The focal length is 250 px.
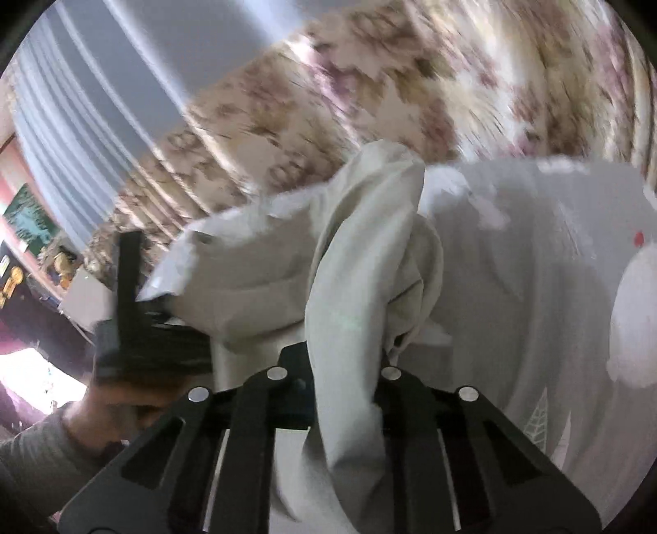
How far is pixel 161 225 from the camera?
0.757 metres

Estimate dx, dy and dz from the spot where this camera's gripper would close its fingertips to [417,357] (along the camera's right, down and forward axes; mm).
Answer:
(64, 33, 40)

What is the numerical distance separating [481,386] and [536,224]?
15.7 centimetres

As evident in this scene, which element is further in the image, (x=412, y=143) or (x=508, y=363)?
(x=412, y=143)

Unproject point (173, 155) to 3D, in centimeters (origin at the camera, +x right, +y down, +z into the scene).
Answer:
(-38.9, -27.0, 50.5)

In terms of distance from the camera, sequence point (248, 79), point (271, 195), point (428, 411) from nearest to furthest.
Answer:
1. point (428, 411)
2. point (248, 79)
3. point (271, 195)

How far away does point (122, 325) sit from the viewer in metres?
0.123

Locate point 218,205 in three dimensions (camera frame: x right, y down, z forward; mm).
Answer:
(-300, -157, 634)

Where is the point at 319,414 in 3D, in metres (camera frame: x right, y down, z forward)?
(-0.003, 0.048, 0.070)

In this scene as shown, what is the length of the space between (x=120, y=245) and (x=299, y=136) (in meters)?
0.429

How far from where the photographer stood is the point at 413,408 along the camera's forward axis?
6.2 centimetres

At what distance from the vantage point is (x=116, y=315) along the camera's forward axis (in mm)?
121

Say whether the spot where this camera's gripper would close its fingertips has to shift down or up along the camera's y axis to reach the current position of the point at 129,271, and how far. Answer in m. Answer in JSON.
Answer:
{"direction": "up", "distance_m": 0.031}

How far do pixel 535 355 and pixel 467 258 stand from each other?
0.104m

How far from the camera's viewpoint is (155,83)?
37.0 centimetres

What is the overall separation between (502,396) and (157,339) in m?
0.235

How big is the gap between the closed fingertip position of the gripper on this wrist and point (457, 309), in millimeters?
109

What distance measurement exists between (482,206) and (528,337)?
14.4 centimetres

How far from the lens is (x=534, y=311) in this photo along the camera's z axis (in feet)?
0.455

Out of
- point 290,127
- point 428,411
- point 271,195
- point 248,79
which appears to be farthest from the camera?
point 271,195

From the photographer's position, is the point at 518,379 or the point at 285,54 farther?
the point at 285,54

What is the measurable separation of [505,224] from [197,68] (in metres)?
0.518

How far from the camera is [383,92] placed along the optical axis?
32.0 cm

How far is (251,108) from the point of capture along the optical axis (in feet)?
1.300

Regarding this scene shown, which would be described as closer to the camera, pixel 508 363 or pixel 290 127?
pixel 508 363

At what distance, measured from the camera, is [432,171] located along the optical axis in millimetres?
295

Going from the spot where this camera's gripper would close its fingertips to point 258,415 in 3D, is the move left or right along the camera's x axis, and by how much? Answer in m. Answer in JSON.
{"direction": "left", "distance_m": 0.021}
